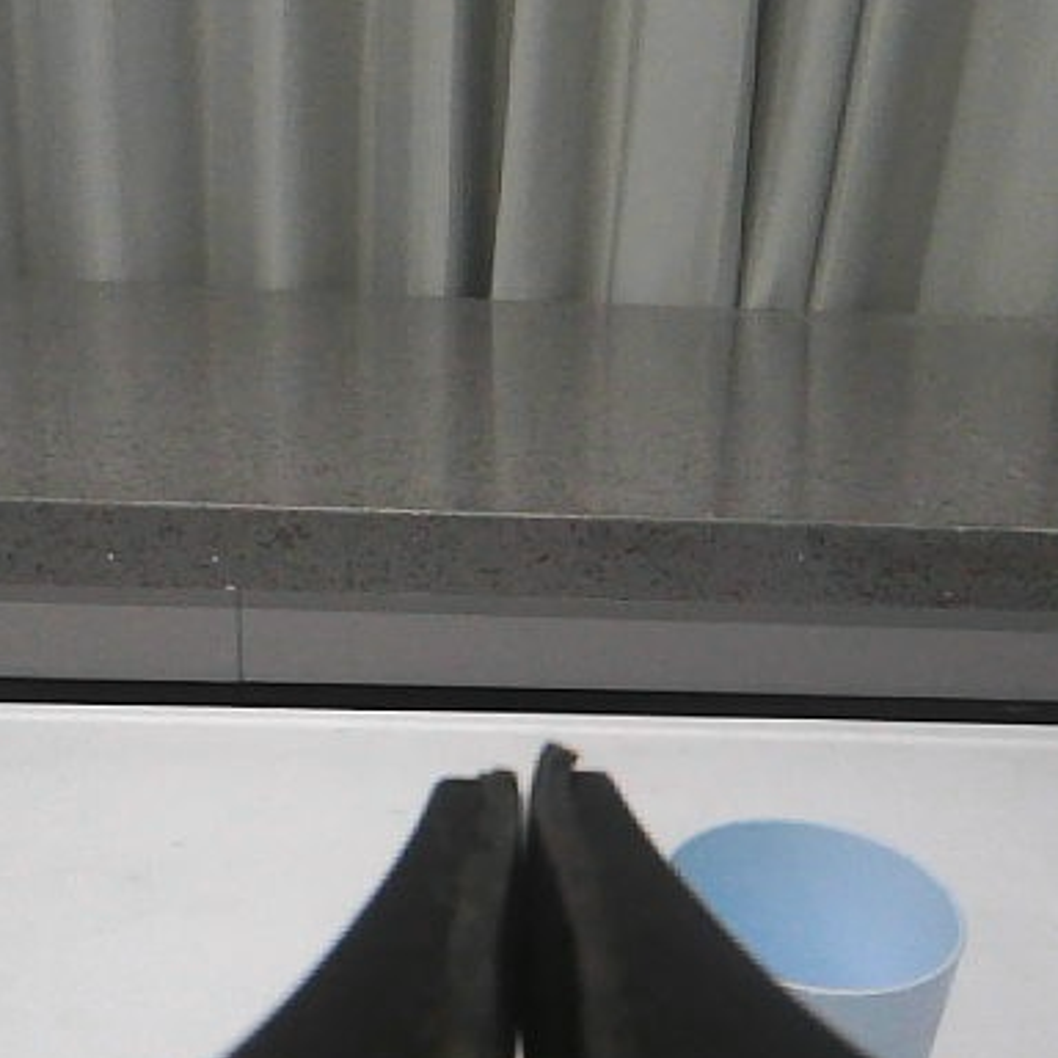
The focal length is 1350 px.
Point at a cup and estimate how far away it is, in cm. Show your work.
Pixel: (822, 932)
Opposite edges: (728, 824), (946, 1002)
Size in the image = √((946 - 728)² + (1002 - 824)²) = 281 px
Physical size ≈ 7.9 cm
Distance from the camera = focal length · physical size / size in the image = 1350 · 7.9 / 281 = 38.0 cm
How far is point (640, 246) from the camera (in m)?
1.135
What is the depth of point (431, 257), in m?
1.118
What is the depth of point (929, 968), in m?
0.352
